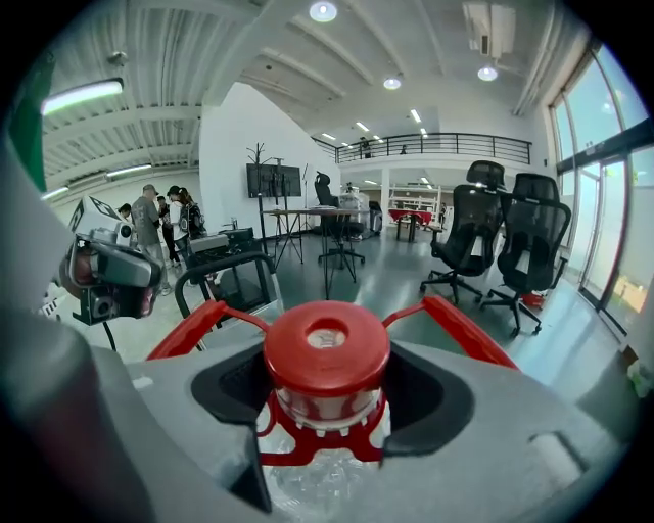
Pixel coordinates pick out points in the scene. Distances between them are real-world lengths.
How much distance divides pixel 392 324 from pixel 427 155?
590.0 cm

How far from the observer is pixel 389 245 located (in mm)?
3059

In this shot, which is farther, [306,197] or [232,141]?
[306,197]

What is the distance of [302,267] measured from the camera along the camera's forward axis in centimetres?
202.8

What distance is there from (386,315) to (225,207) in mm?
3060

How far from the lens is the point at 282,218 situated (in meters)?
3.432

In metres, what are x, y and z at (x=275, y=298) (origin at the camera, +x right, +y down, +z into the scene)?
(-0.500, 0.328, 1.388)

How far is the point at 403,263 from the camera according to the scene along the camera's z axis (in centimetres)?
213.3

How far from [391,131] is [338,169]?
9.141ft

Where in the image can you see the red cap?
[327,348]

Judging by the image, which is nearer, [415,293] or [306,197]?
[415,293]

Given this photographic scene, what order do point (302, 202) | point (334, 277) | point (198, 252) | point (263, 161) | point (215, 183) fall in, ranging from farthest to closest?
point (302, 202) → point (263, 161) → point (215, 183) → point (334, 277) → point (198, 252)

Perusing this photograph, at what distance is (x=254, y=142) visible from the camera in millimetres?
2505

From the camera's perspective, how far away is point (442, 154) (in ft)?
12.360

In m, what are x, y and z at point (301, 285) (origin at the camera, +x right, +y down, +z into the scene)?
(-0.275, 0.223, 1.567)

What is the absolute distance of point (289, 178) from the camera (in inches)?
123.67

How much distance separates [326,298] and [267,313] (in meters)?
0.585

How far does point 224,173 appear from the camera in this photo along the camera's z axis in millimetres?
2250
